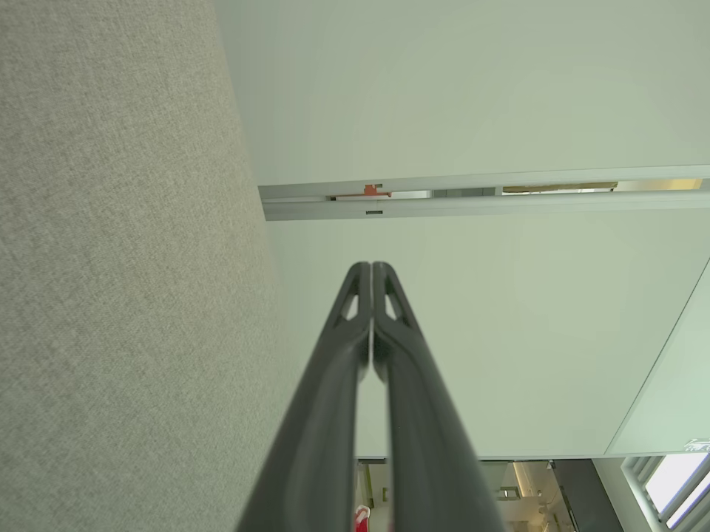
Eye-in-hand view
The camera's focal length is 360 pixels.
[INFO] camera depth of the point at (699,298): 80.4 centimetres
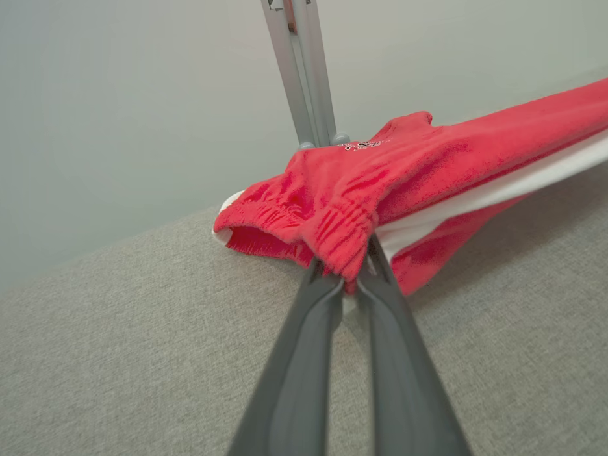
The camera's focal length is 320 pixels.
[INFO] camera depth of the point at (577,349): 14.3 centimetres
